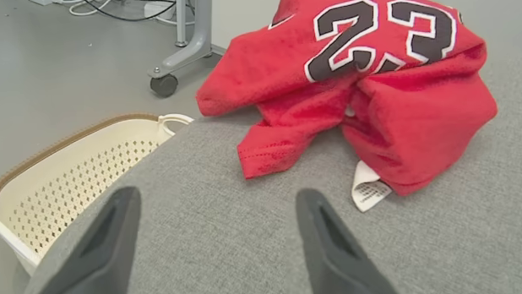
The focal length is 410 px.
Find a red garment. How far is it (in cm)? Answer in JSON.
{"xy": [377, 54], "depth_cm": 23.8}
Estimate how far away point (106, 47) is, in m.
1.185
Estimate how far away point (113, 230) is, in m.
0.087
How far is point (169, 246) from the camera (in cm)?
22.0
